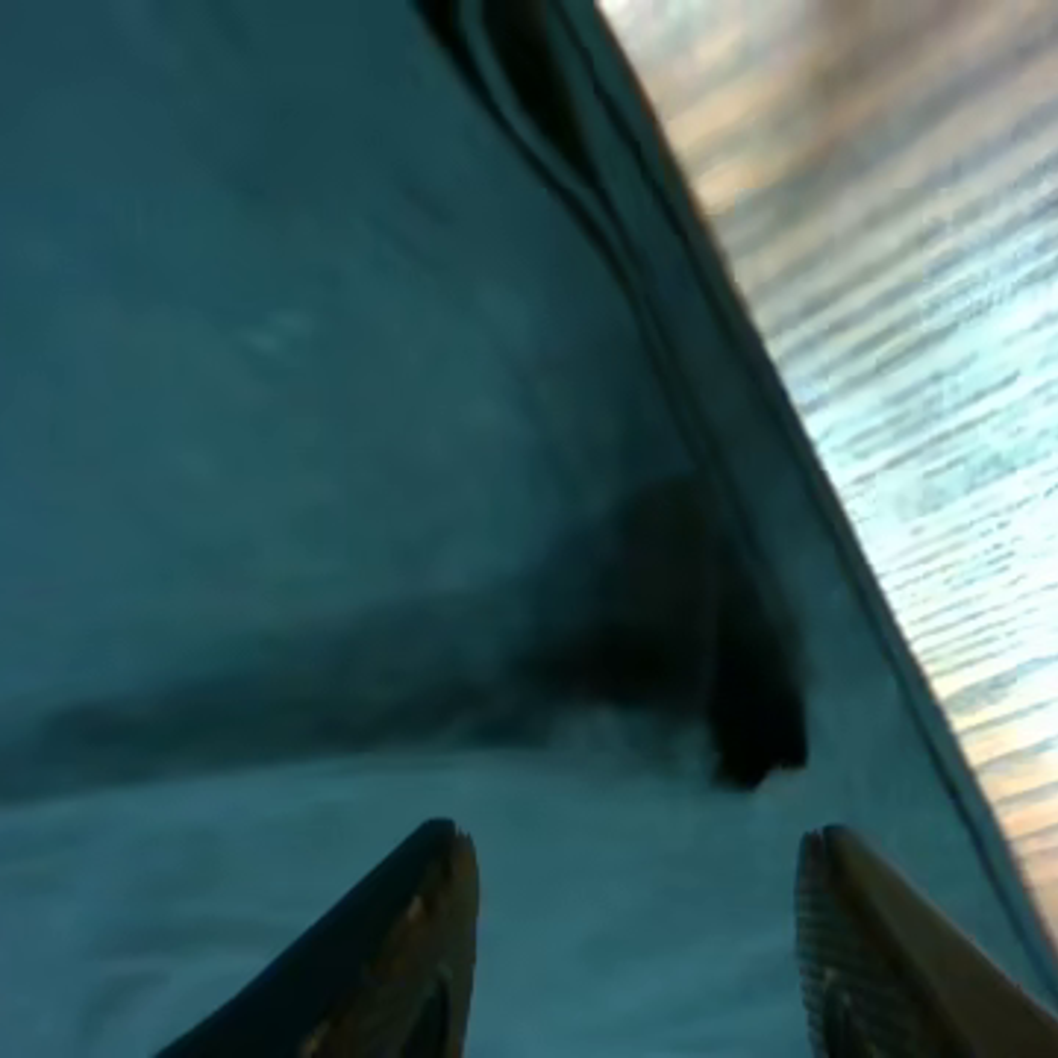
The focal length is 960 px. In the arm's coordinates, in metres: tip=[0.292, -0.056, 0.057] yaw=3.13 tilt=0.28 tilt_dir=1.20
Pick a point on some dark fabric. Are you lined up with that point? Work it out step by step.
Dark fabric: at (271, 527)
Spot straight below the gripper: (679, 476)
Error right in the image ≈ -0.070 m
Error up in the image ≈ -0.018 m
Image right, in the arm's axes = (cos(yaw), sin(yaw)) = (cos(3.13), sin(3.13)) = (-1.000, 0.012)
Image up, in the arm's axes = (-sin(yaw), cos(yaw)) = (-0.012, -1.000)
Move = error right × image right + error up × image up = -0.070 × (-1.000, 0.012) + (-0.018) × (-0.012, -1.000) = (0.070, 0.017) m
Target = tip + move = (0.292, -0.056) + (0.070, 0.017) = (0.362, -0.039) m
Length of the move = √(0.070² + 0.017²) = 0.072 m
Lined up (within 0.02 m)? 0.072 ≥ 0.02, so no
